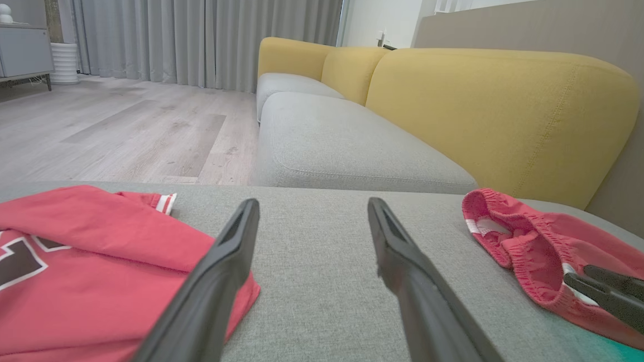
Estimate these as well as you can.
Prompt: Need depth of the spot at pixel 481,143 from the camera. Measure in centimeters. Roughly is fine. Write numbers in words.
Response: eighty centimetres

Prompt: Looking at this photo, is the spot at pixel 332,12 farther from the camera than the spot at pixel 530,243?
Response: yes

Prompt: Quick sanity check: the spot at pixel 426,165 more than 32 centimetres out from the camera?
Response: yes

